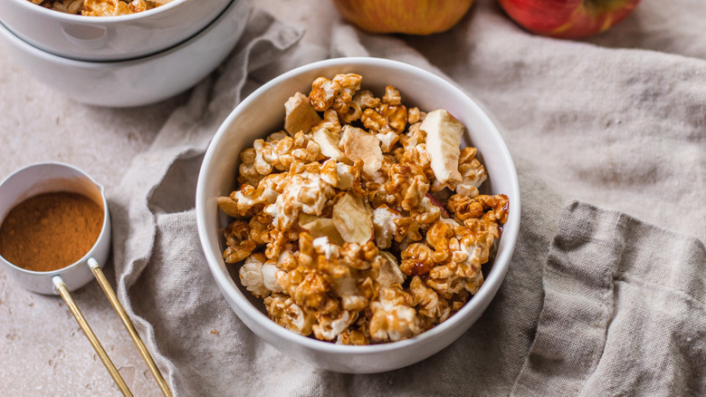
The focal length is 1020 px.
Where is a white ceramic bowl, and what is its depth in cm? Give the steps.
Location: (270, 121)
Edges: (343, 371), (354, 58)
Size in pixels = √((354 − 343)² + (371 − 58)²) = 313 px
Real size ≈ 14.4 cm
Depth = focal length × real size / size in pixels = 1020 × 14.4 / 313 = 46.9 cm
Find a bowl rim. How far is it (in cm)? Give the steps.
Location: (369, 348)
Edges: (195, 198), (513, 242)
Size in pixels = √((513 − 195)² + (242 − 198)²) = 321 px
Real size ≈ 13.9 cm
Depth = focal length × real size / size in pixels = 1020 × 13.9 / 321 = 44.2 cm
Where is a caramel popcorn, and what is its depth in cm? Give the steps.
Location: (362, 217)
Edges: (221, 198), (500, 233)
Size in pixels = √((500 − 221)² + (233 − 198)²) = 281 px
Real size ≈ 12.5 cm
Depth = focal length × real size / size in pixels = 1020 × 12.5 / 281 = 45.4 cm
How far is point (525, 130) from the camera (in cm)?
58.4
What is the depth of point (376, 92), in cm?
50.3
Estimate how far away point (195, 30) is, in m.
0.515
